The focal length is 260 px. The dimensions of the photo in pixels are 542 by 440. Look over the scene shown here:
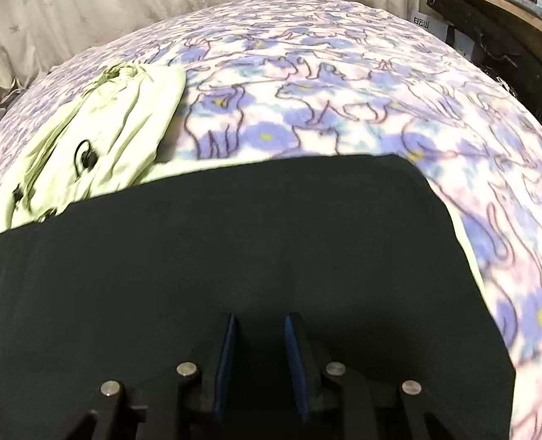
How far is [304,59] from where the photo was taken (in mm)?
285

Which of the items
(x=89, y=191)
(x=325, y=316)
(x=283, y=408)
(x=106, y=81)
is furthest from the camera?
(x=106, y=81)

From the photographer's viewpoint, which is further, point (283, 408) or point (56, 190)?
point (56, 190)

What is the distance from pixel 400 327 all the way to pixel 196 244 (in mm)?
105

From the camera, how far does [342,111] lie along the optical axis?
0.216 meters

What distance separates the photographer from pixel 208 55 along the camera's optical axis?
1.064 ft

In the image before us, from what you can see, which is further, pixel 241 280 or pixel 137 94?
pixel 137 94

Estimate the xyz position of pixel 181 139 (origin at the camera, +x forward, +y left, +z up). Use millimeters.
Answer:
(205, 76, 72)

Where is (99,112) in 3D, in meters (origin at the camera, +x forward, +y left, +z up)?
(0.217, 0.184, 0.126)

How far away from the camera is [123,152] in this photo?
0.612 ft

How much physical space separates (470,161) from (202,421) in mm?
254

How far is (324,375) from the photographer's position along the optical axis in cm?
6.7

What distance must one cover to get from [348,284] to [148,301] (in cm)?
9.5

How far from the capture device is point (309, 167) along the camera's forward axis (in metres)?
0.146

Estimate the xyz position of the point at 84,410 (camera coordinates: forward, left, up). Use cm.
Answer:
(4.2, 5.3, -5.2)

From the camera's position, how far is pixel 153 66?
0.940 ft

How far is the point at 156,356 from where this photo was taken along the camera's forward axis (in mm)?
95

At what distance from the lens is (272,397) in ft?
0.278

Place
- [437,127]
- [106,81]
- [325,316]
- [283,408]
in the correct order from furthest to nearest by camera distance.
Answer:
[106,81] → [437,127] → [325,316] → [283,408]

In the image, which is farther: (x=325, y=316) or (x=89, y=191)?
(x=89, y=191)

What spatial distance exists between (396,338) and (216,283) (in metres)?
0.085

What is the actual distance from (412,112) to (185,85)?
25.2 centimetres
